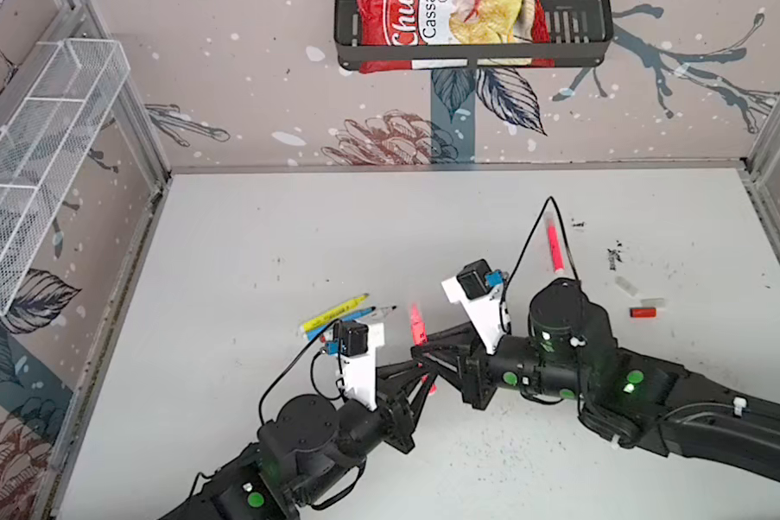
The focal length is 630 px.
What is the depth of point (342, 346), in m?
0.637
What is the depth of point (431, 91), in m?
1.157
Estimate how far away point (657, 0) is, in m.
1.019
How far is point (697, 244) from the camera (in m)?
1.120
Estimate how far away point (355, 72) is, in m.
0.931
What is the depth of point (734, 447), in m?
0.511
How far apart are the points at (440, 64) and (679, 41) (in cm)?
45.2
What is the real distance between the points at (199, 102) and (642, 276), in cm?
85.4
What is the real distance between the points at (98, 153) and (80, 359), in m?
0.346
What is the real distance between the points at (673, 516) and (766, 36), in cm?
77.8
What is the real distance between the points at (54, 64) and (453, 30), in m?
0.565
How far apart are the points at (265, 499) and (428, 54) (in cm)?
62.7
